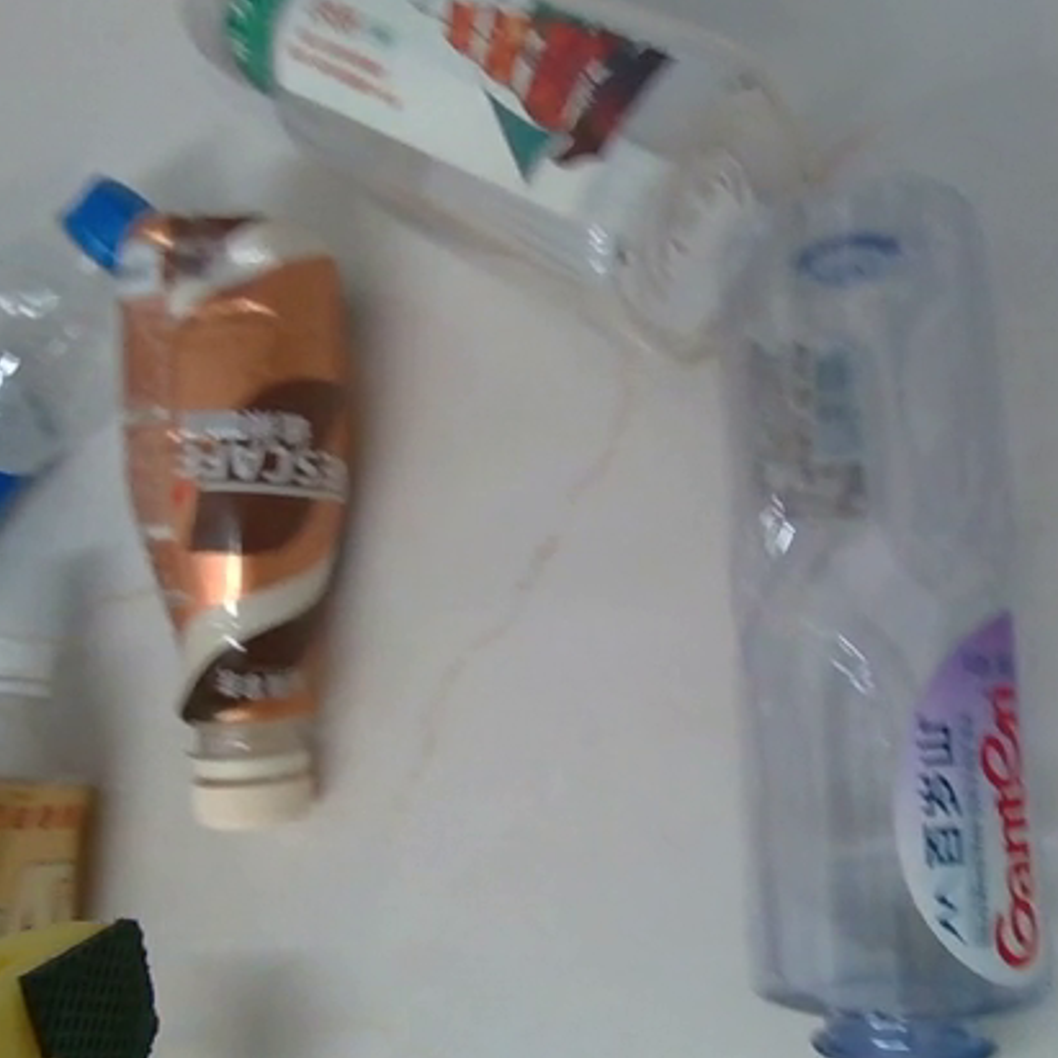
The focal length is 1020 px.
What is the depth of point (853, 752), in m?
0.182
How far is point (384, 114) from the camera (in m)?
0.228
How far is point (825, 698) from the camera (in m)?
0.187
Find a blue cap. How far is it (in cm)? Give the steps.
Position in the image: (106, 214)
Opposite edges: (83, 251), (125, 186)
Apparent span = √((125 − 83)² + (251 − 186)²) = 77 px
Physical span ≈ 2.5 cm
Distance = focal length × physical span ÷ apparent span = 1020 × 2.5 ÷ 77 = 33.1 cm
